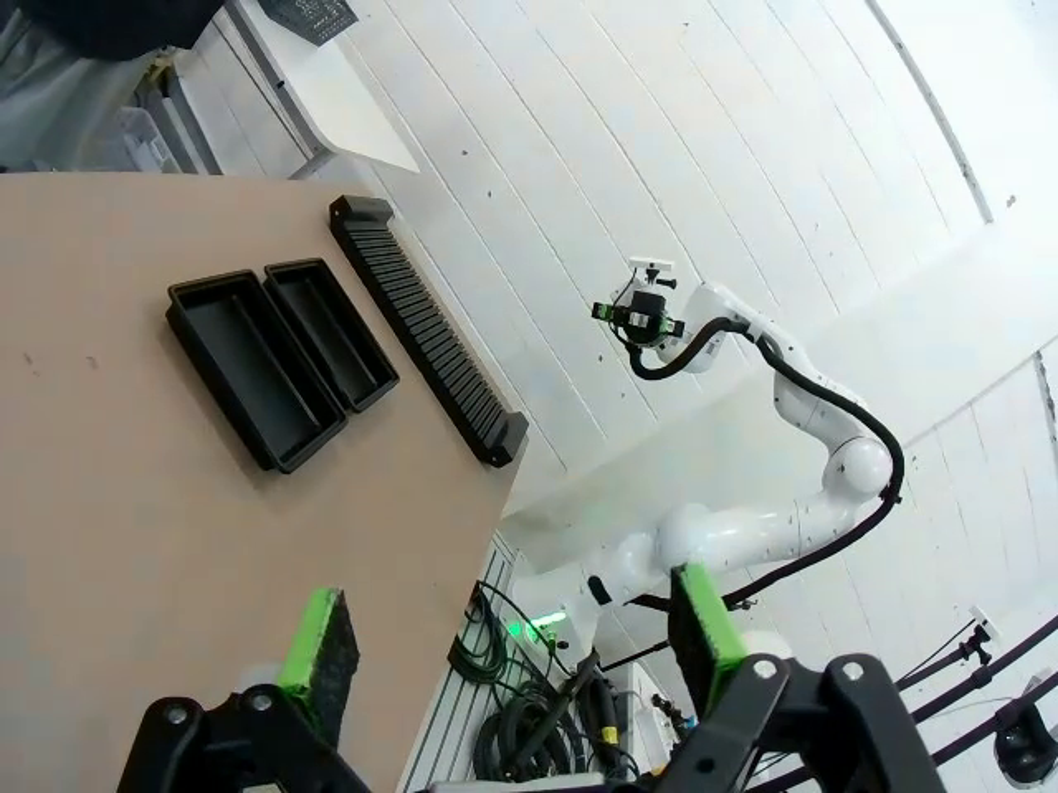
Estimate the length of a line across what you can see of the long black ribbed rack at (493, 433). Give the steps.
Actual size ~ 47.1 cm
Edges: (346, 197), (513, 459)
Size in the image = sqrt((513 - 346)**2 + (459 - 197)**2) = 311 px
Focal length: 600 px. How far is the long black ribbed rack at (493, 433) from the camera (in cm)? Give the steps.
Distance = focal length * actual size / size in the image = 600 * 47.1 / 311 = 90.9 cm
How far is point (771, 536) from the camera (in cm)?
88.3
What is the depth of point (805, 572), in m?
2.069
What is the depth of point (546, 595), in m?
1.025
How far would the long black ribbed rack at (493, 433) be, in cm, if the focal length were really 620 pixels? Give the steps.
Distance = focal length * actual size / size in the image = 620 * 47.1 / 311 = 93.9 cm
